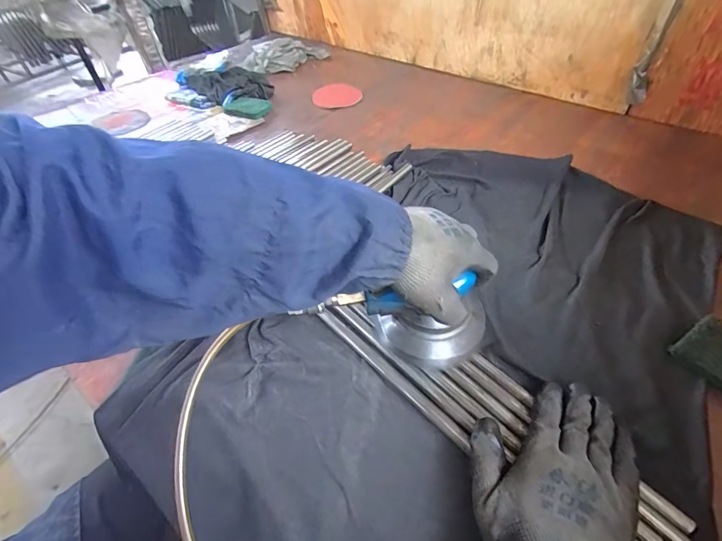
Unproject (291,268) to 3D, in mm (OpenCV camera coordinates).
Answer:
(-49, -1, 267)

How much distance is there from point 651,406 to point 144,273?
440 millimetres

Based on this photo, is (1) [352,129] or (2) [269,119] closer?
(1) [352,129]

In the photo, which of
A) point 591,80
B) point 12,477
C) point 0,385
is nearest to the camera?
point 0,385

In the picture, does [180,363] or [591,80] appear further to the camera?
[591,80]

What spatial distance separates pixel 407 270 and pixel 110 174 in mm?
202

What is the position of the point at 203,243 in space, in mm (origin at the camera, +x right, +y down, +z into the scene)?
(-101, -17, 242)

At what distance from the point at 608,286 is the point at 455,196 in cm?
24.4

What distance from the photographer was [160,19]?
2269mm

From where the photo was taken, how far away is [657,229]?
50.3cm

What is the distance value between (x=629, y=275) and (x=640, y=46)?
49.0 centimetres

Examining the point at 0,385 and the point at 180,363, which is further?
the point at 180,363

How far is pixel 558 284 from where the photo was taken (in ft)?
1.474

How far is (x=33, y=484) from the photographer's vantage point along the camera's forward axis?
102.7cm

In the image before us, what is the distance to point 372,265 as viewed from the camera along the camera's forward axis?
0.274 m

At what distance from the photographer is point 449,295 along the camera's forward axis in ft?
1.005

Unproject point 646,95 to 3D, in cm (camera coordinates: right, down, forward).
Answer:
(52.8, -32.3, 69.6)

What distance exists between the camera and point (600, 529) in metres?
0.254

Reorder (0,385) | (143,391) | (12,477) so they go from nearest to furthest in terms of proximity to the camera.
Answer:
(0,385) → (143,391) → (12,477)

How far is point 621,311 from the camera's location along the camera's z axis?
415 millimetres

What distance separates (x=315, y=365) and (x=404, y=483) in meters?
0.143

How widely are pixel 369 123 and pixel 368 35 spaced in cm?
40.9

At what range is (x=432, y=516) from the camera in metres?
0.296
